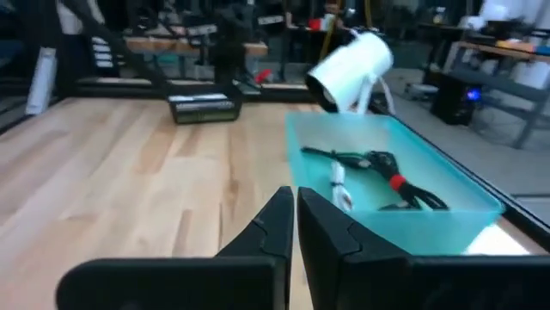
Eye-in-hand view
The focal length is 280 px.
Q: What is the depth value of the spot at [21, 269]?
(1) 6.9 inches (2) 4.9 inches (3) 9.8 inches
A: 3
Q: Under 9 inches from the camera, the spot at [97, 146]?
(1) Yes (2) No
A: 2
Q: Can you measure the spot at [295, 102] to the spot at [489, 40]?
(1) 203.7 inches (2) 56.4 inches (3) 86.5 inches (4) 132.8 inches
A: 4
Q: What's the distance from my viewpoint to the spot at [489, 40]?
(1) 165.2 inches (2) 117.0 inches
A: 2
